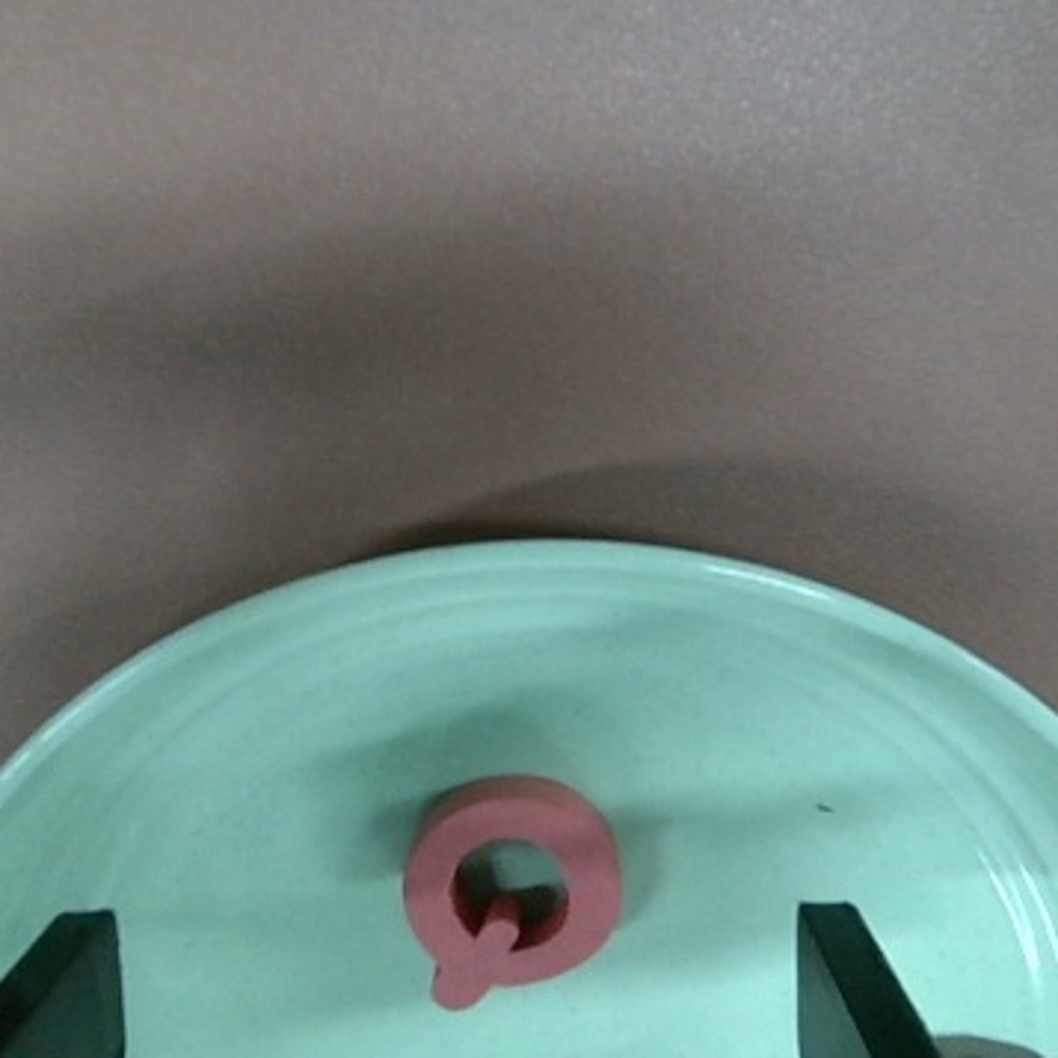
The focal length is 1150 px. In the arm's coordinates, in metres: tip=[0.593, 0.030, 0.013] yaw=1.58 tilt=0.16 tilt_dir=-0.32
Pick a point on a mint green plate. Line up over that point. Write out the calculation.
Mint green plate: at (780, 742)
Where the gripper would land: (463, 895)
Gap right in the image: about 0.047 m
Gap up in the image: about 0.023 m
Image right, in the arm's axes = (cos(yaw), sin(yaw)) = (cos(1.58), sin(1.58)) = (-0.009, 1.000)
Image up, in the arm's axes = (-sin(yaw), cos(yaw)) = (-1.000, -0.009)
Move = gap right * image right + gap up * image up = 0.047 * (-0.009, 1.000) + 0.023 * (-1.000, -0.009) = (-0.023, 0.047) m
Goal = tip + move = (0.593, 0.030) + (-0.023, 0.047) = (0.570, 0.077) m
Length of the move = sqrt((-0.023)^2 + 0.047^2) = 0.052 m
Lined up before moving (within 0.02 m)? 0.052 >= 0.02, so no
